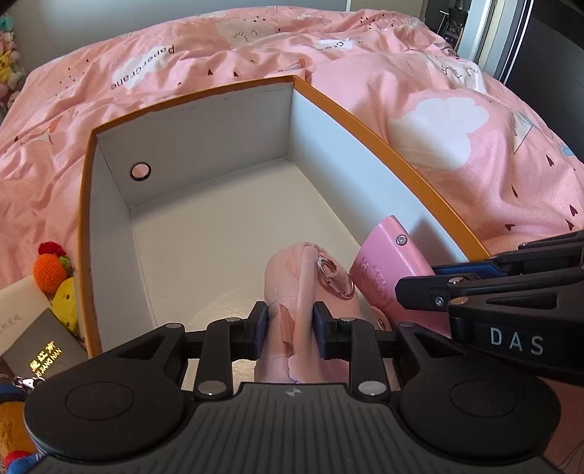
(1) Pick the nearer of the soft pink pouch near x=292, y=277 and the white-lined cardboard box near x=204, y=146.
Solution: The soft pink pouch.
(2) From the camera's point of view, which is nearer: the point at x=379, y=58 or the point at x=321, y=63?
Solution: The point at x=379, y=58.
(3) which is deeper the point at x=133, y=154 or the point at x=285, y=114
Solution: The point at x=285, y=114.
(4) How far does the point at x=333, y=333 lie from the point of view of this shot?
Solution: 104 millimetres.
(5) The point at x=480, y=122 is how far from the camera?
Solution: 224 millimetres.
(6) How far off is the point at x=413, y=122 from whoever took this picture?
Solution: 274 millimetres.
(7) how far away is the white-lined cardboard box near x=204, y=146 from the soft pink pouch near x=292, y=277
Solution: 183 millimetres.
